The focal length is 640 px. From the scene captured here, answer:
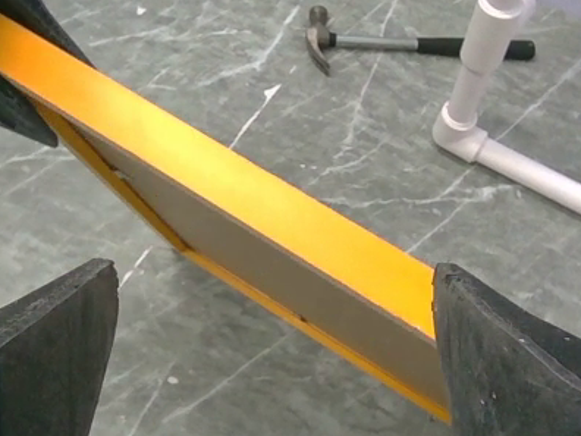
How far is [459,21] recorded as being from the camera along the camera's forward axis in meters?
0.699

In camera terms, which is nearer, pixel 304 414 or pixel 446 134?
pixel 304 414

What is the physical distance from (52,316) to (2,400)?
0.019 meters

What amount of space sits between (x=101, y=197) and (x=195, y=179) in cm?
38.6

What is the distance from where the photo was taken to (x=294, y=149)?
2.012 feet

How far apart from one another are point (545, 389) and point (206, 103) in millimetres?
580

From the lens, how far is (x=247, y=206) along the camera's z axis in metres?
0.214

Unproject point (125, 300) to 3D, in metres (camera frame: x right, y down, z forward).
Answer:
(-0.139, 0.068, 0.538)

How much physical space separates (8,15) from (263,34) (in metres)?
0.444

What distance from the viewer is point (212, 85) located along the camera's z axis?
0.643 meters

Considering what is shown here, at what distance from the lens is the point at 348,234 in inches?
8.16

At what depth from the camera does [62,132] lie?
293mm

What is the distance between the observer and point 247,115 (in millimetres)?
628

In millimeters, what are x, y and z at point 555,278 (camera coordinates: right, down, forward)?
(236, 53, 566)

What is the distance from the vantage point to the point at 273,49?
2.192ft

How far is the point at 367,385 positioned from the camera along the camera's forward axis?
51.4cm

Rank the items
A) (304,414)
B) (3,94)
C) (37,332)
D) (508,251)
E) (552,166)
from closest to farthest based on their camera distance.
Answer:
1. (37,332)
2. (3,94)
3. (304,414)
4. (508,251)
5. (552,166)

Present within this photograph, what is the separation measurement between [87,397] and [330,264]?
3.69 inches

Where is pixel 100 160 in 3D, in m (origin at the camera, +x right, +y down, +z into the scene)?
(-0.099, -0.030, 0.332)

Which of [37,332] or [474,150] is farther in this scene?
[474,150]

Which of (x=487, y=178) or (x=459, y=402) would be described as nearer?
(x=459, y=402)

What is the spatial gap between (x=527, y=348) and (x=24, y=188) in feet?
1.848

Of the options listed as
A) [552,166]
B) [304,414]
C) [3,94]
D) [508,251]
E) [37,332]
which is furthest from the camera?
[552,166]
